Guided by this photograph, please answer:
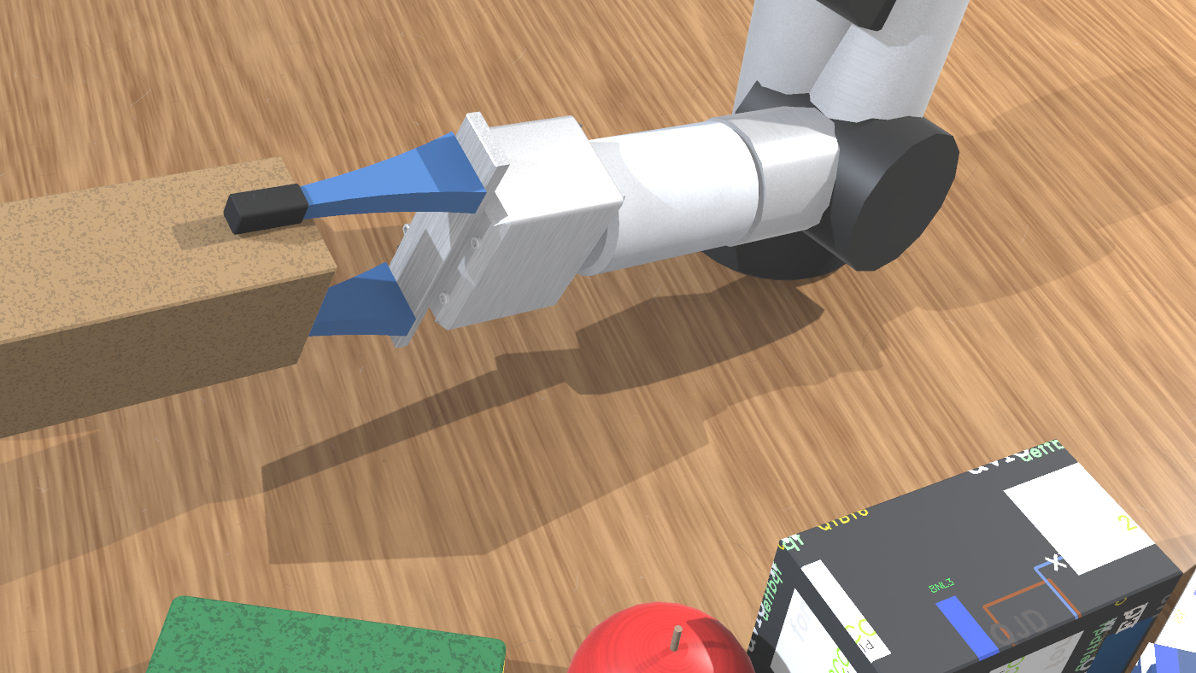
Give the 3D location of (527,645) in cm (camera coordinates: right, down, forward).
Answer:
(-2.5, 10.9, 54.0)

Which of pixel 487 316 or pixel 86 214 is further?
pixel 487 316

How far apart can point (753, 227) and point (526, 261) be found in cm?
11.2

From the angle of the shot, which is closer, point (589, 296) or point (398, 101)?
point (589, 296)

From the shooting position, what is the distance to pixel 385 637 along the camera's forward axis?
50.0cm

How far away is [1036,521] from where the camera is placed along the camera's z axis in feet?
1.650

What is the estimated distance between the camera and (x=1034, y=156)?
795 millimetres

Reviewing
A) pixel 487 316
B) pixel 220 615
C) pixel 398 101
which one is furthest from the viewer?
pixel 398 101

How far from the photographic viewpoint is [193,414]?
603 mm

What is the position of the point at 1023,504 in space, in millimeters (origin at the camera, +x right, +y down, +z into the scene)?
(141, 56, 508)

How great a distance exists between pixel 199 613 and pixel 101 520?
83mm

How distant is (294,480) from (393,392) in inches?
2.37

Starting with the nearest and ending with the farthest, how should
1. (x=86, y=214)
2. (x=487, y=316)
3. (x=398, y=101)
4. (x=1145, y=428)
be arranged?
(x=86, y=214) → (x=487, y=316) → (x=1145, y=428) → (x=398, y=101)

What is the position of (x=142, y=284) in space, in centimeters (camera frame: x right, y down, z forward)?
(-13.5, -1.5, 45.3)

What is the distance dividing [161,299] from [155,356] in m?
0.028

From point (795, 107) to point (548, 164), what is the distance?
14.8cm

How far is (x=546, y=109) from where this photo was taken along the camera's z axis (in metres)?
0.779

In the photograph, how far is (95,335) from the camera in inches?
17.57

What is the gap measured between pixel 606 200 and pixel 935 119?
1.062 feet

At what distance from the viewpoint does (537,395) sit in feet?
2.069

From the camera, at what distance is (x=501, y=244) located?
1.741ft

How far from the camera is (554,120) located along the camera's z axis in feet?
1.831

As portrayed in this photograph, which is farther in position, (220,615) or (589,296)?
(589,296)
